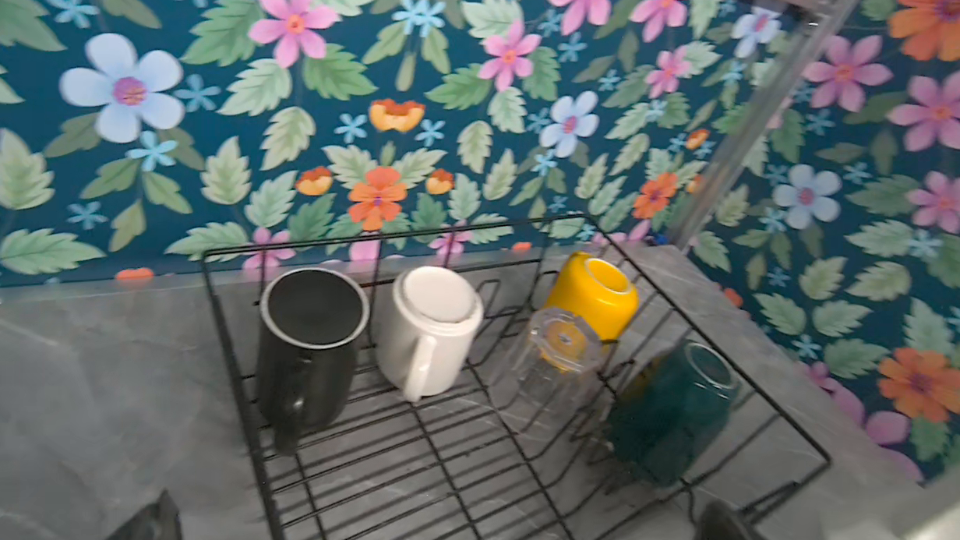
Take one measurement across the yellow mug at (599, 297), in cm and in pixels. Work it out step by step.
Actual size ≈ 8.1 cm
Opposite edges: (558, 274), (632, 316)
Apparent size = sqrt((632 - 558)^2 + (316 - 274)^2) = 85 px
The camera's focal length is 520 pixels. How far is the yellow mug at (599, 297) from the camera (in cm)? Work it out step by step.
Depth = focal length * actual size / apparent size = 520 * 8.1 / 85 = 49.6 cm
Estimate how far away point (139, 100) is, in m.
0.451
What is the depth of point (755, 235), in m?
0.845
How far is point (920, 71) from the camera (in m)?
0.655
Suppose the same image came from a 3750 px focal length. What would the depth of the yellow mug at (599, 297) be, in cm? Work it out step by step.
Depth = focal length * actual size / apparent size = 3750 * 8.1 / 85 = 357.4 cm
